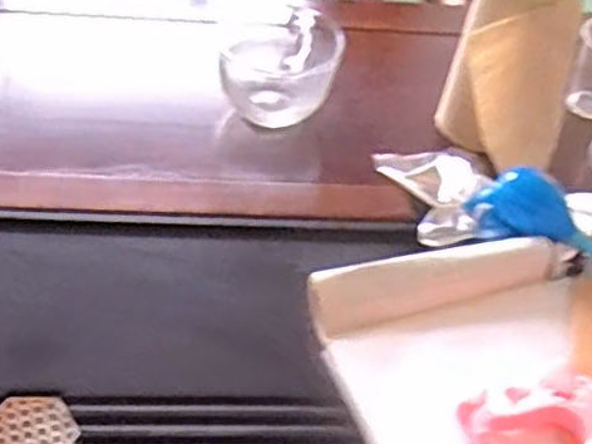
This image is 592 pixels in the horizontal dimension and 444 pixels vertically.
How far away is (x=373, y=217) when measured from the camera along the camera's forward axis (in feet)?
2.160

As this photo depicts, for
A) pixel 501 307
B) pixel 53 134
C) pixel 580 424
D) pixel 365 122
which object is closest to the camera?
pixel 580 424

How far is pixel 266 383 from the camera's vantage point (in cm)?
54.2

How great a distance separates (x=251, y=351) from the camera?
0.554 m

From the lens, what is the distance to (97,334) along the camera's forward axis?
556mm

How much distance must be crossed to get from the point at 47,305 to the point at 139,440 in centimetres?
12.7

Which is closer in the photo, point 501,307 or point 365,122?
point 501,307

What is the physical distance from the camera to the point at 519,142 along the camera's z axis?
70.1 cm

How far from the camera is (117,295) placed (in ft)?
1.889

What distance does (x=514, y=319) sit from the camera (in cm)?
58.3

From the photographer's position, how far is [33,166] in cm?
63.6

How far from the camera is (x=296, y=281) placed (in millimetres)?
600

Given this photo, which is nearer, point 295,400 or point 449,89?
point 295,400

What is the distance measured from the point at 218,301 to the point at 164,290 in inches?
1.57

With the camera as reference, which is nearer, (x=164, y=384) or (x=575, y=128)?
(x=164, y=384)

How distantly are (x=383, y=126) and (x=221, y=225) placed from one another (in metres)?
0.196

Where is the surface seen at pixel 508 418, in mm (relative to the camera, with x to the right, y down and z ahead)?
(133, 123, 510)

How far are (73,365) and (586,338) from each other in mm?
355

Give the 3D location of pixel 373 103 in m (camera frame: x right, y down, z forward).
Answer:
(0.072, -0.110, 0.763)

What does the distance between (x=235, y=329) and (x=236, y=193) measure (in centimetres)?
14.8

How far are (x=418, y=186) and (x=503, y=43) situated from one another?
0.414 ft

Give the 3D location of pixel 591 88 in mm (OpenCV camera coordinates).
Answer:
(285, -129, 800)

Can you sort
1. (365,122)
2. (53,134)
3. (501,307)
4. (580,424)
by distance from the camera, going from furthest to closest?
1. (365,122)
2. (53,134)
3. (501,307)
4. (580,424)
